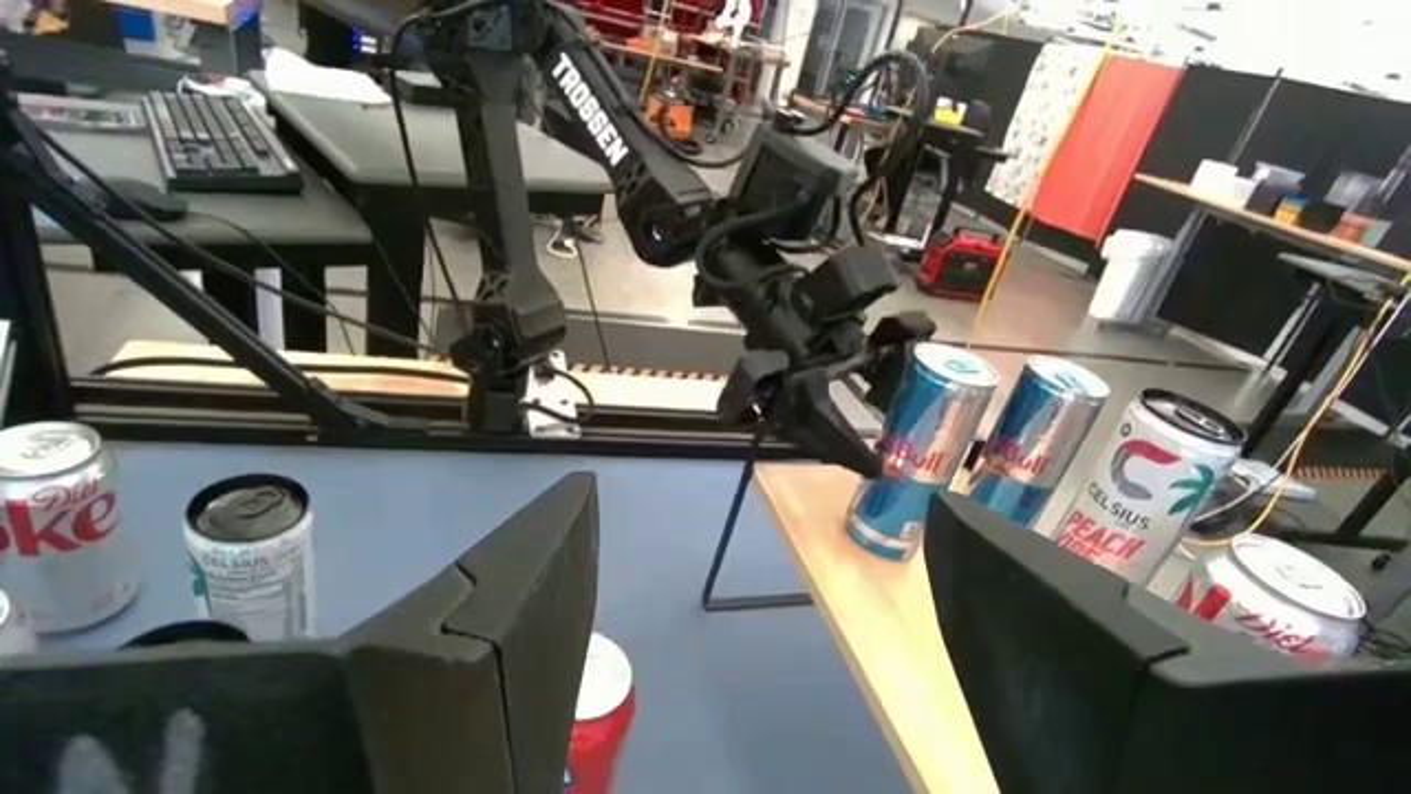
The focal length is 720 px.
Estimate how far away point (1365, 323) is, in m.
2.521
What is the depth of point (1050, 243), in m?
5.050
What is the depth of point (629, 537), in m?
0.647
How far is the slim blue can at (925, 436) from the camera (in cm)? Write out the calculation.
Physical size ≈ 14.0 cm
Opposite edges: (878, 555), (960, 350)
Apparent size = √((960 − 878)² + (555 − 350)²) = 221 px
Depth = focal length × physical size / apparent size = 720 × 14.0 / 221 = 45.6 cm
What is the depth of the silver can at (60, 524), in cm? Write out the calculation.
Physical size ≈ 13.0 cm
Opposite edges: (43, 421), (78, 628)
Apparent size = √((78 − 43)² + (628 − 421)²) = 210 px
Depth = focal length × physical size / apparent size = 720 × 13.0 / 210 = 44.6 cm
